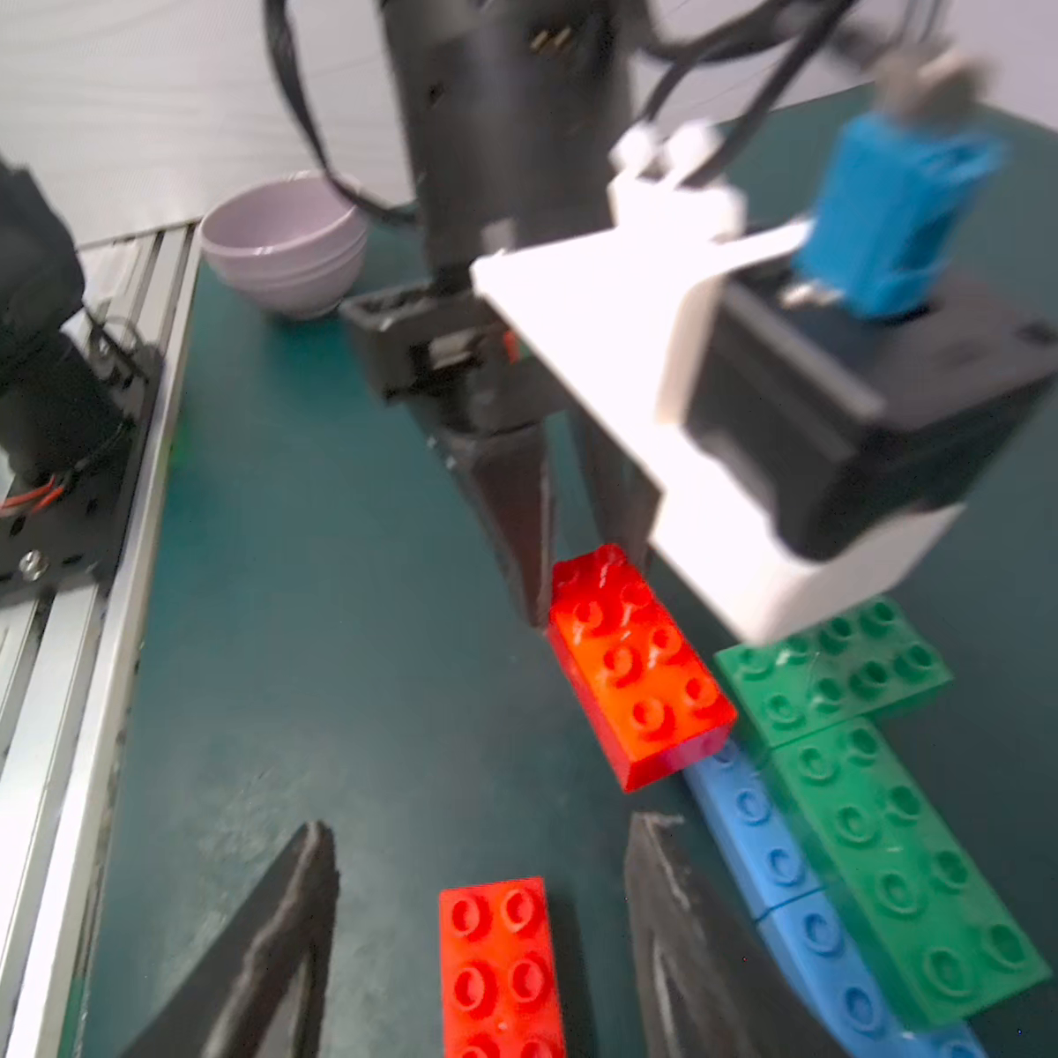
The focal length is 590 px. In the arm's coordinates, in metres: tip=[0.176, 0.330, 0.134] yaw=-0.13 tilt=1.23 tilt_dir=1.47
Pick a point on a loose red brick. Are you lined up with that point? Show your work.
Loose red brick: pixel (497, 963)
Going straight down, the gripper lands at: (489, 981)
Offset right in the image ~ 0.002 m
Offset up in the image ~ 0.005 m
Image right, in the arm's axes = (cos(yaw), sin(yaw)) = (cos(-0.13), sin(-0.13)) = (0.992, -0.130)
Image up, in the arm's axes = (-sin(yaw), cos(yaw)) = (0.130, 0.992)
Move = offset right * image right + offset up * image up = 0.002 * (0.992, -0.130) + 0.005 * (0.130, 0.992) = (0.003, 0.005) m
New position = tip + move = (0.176, 0.330) + (0.003, 0.005) = (0.179, 0.335) m
Distance to move = sqrt(0.003**2 + 0.005**2) = 0.006 m
Lined up (within 0.02 m)? 0.006 < 0.02, so yes
